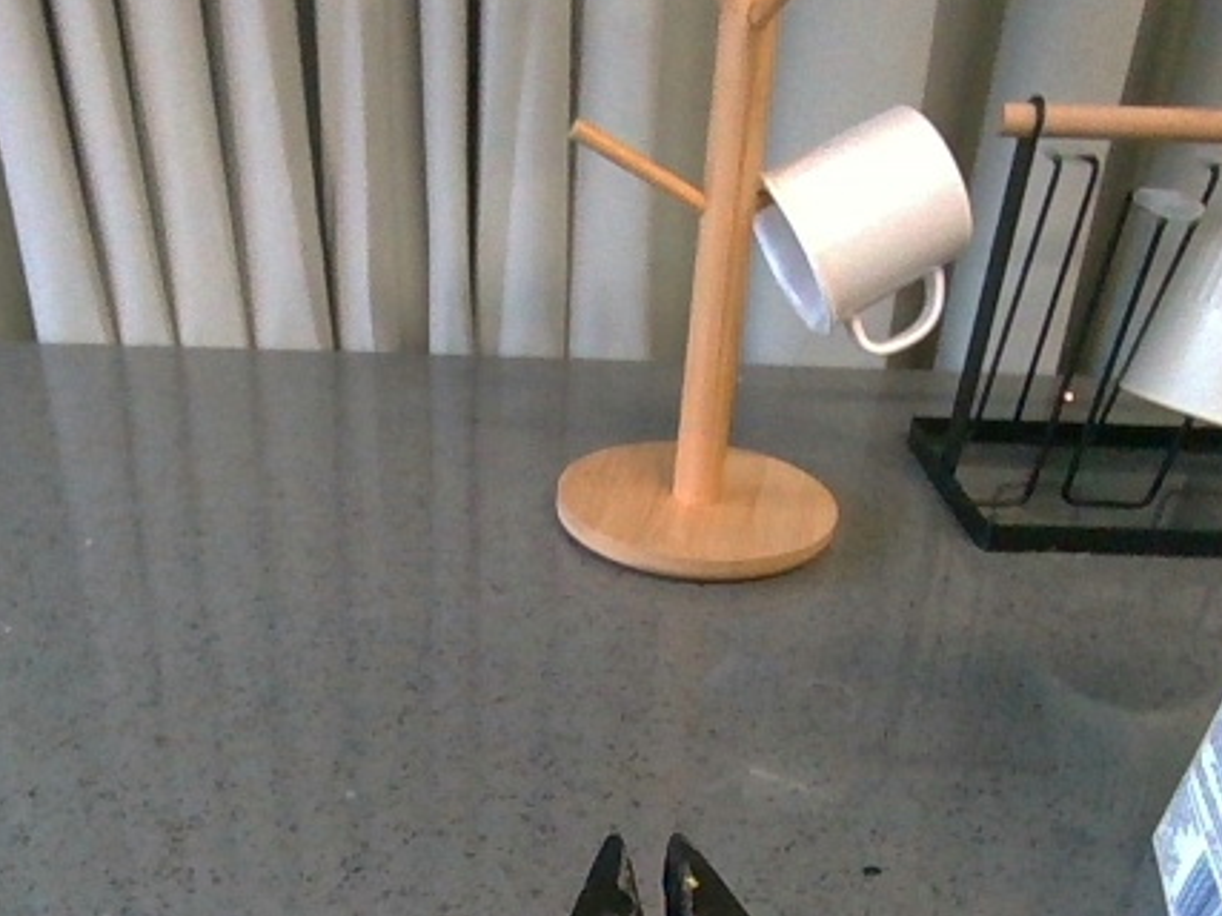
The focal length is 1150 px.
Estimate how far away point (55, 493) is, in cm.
53.6
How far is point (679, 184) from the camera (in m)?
0.444
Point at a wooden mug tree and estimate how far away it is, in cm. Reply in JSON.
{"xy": [696, 508], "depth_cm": 51.2}
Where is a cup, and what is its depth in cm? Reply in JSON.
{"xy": [868, 216], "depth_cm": 43.6}
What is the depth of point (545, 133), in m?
0.654
